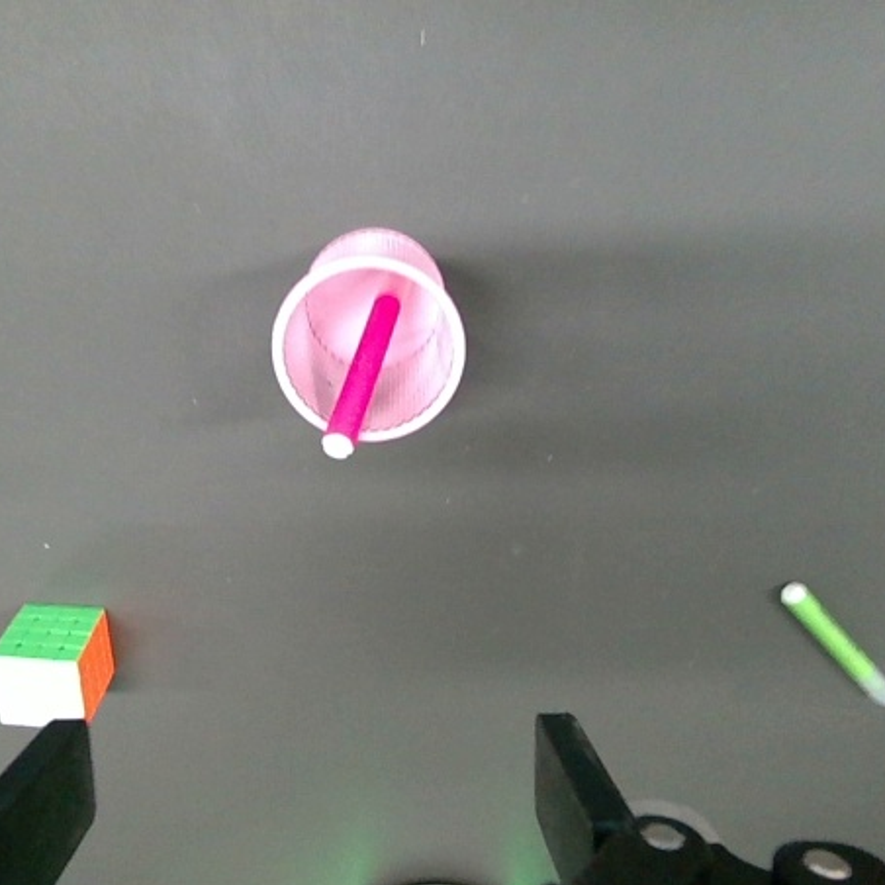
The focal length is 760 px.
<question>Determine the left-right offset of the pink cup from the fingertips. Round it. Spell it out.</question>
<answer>right: three centimetres</answer>
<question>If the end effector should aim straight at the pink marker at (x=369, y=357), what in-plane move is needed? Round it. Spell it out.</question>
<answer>right: one centimetre; up: ten centimetres</answer>
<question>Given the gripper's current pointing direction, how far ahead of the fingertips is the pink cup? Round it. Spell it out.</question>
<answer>twenty-five centimetres</answer>
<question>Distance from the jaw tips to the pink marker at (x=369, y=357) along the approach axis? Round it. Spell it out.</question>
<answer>twenty-three centimetres</answer>
